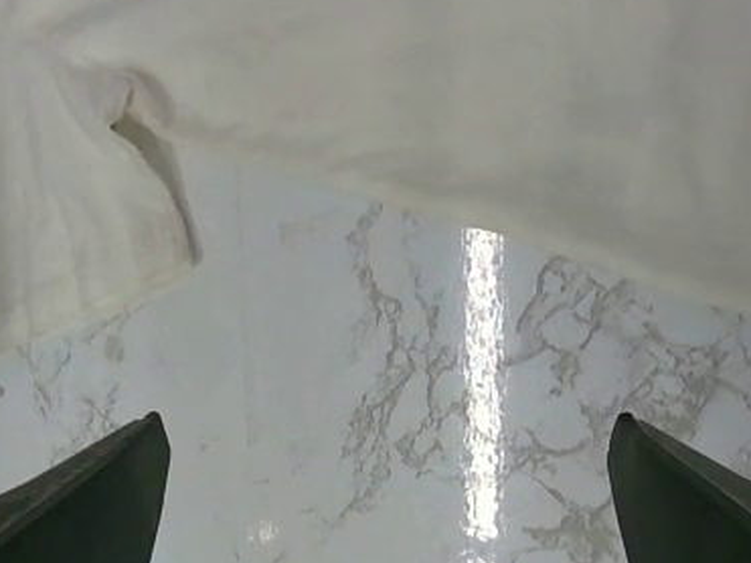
Relative to the end effector, the cloth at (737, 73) falls on the right.
Counting only the direction the gripper points, the cloth is ahead of the jaw tips by 0.14 metres.
